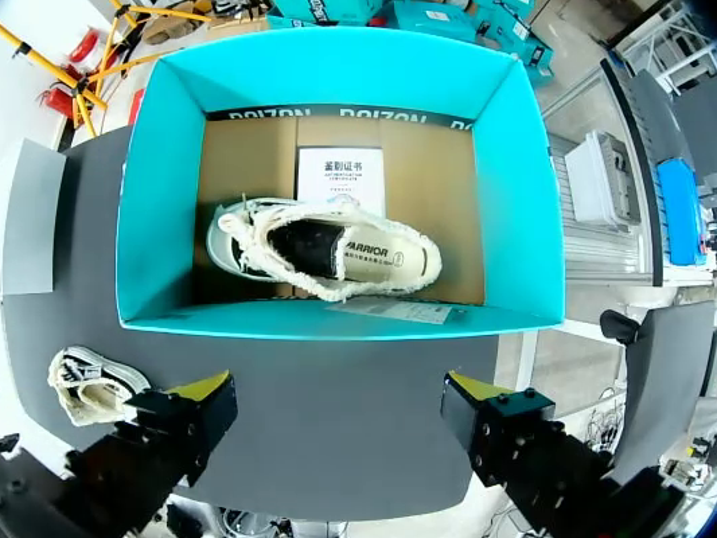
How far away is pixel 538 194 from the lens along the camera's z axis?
0.235m

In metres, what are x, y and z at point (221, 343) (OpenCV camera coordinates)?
(-0.180, 0.098, 0.334)

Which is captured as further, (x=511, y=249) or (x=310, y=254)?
(x=511, y=249)

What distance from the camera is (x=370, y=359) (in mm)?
346

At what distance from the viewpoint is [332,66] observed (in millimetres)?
253

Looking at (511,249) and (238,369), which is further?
(238,369)

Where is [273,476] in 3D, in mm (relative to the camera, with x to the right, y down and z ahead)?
(-125, 318, 333)

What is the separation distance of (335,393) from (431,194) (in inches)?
11.29

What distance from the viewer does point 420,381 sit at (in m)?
0.350

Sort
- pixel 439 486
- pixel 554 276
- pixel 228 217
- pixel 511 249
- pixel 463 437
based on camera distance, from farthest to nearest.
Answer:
1. pixel 439 486
2. pixel 511 249
3. pixel 228 217
4. pixel 554 276
5. pixel 463 437

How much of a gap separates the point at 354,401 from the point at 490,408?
0.999 feet

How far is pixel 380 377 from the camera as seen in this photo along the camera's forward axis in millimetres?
347

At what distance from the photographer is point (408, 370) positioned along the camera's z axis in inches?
13.75

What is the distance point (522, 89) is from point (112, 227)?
59.7cm

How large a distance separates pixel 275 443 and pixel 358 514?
0.204 meters

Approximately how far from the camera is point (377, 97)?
12.02 inches

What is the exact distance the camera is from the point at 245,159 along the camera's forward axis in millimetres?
339

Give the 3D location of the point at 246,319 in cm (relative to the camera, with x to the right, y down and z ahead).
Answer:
(-9.6, 4.3, 22.8)

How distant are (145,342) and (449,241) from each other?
45.8 cm

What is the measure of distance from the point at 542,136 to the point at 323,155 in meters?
0.265

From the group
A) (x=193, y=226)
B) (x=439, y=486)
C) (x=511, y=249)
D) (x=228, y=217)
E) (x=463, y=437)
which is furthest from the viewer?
(x=439, y=486)

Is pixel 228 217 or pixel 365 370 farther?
pixel 365 370

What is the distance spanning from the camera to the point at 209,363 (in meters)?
0.332
